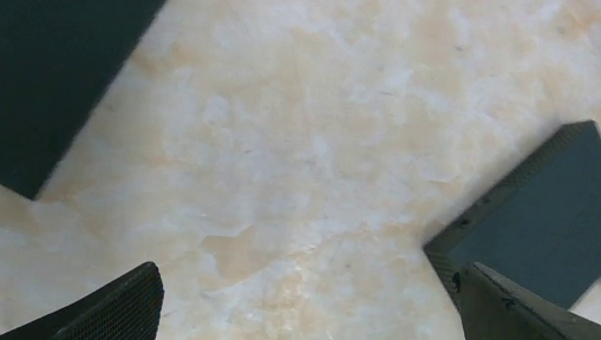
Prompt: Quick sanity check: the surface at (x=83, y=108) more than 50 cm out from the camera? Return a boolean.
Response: false

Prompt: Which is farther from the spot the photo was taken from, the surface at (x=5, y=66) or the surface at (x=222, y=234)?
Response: surface at (x=222, y=234)

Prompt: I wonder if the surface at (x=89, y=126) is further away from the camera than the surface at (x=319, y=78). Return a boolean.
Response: false

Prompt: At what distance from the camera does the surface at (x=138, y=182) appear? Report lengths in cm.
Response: 26.3

